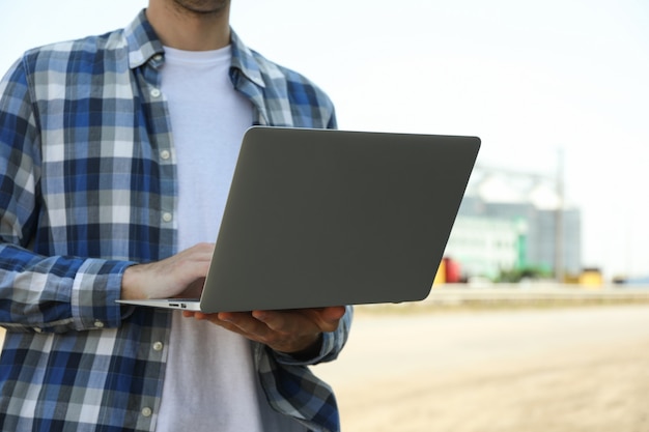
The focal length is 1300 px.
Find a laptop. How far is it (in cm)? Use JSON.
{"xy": [334, 220], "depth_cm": 142.1}
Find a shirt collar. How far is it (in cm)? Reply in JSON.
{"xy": [154, 47], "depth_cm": 171.6}
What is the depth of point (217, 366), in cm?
164.2
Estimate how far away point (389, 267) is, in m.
1.501
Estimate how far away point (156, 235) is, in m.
1.639
